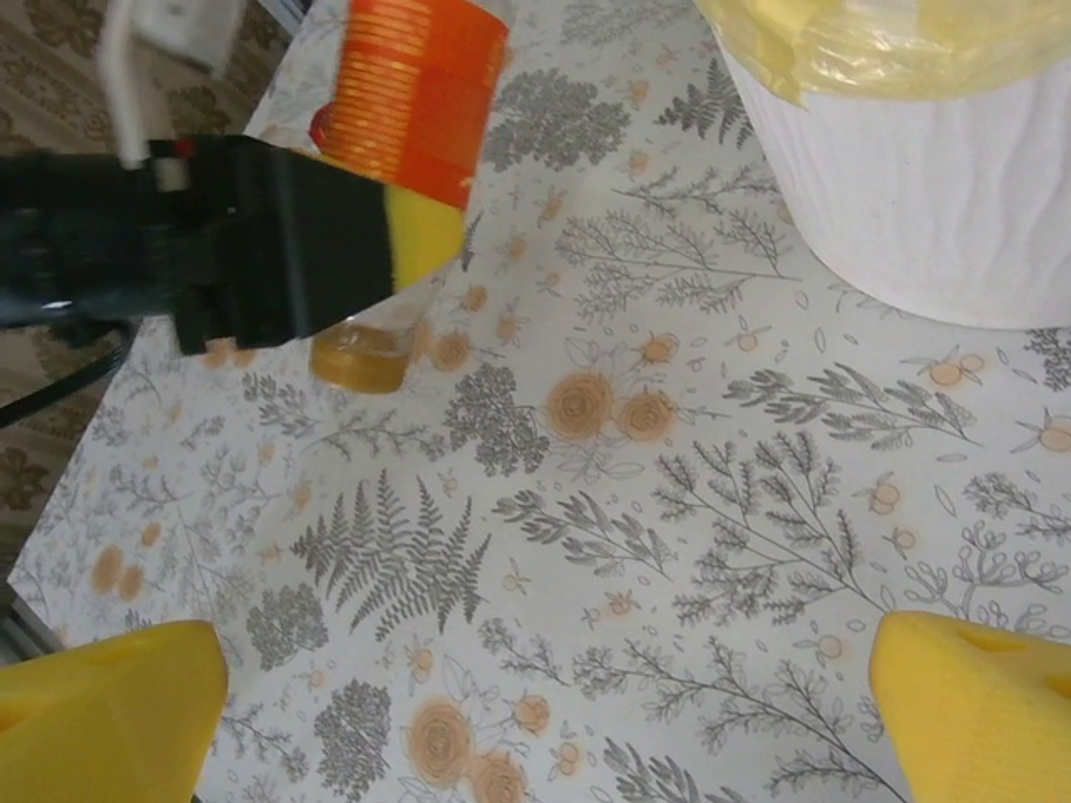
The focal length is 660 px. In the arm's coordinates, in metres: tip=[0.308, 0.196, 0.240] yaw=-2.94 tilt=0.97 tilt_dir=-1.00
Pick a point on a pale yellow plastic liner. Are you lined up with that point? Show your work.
Pale yellow plastic liner: at (854, 49)
Where the gripper would land if lowered vertically: (795, 682)
Error right in the picture ≈ 0.064 m
Error up in the picture ≈ 0.134 m
Picture right, in the arm's axes = (cos(yaw), sin(yaw)) = (cos(-2.94), sin(-2.94)) = (-0.980, -0.200)
Picture up, in the arm's axes = (-sin(yaw), cos(yaw)) = (0.200, -0.980)
Move = error right * picture right + error up * picture up = 0.064 * (-0.980, -0.200) + 0.134 * (0.200, -0.980) = (-0.036, -0.144) m
Target = tip + move = (0.308, 0.196) + (-0.036, -0.144) = (0.272, 0.052) m
Length of the move = sqrt((-0.036)^2 + (-0.144)^2) = 0.148 m
Lined up (within 0.02 m)? 0.148 >= 0.02, so no
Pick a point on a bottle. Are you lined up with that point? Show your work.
Bottle: at (404, 124)
Where the gripper would land if lowered vertically: (795, 682)
Error right in the picture ≈ -0.071 m
Error up in the picture ≈ 0.176 m
Picture right, in the arm's axes = (cos(yaw), sin(yaw)) = (cos(-2.94), sin(-2.94)) = (-0.980, -0.200)
Picture up, in the arm's axes = (-sin(yaw), cos(yaw)) = (0.200, -0.980)
Move = error right * picture right + error up * picture up = -0.071 * (-0.980, -0.200) + 0.176 * (0.200, -0.980) = (0.105, -0.158) m
Target = tip + move = (0.308, 0.196) + (0.105, -0.158) = (0.413, 0.038) m
Length of the move = sqrt(0.105^2 + (-0.158)^2) = 0.190 m
Lined up (within 0.02 m)? 0.190 >= 0.02, so no
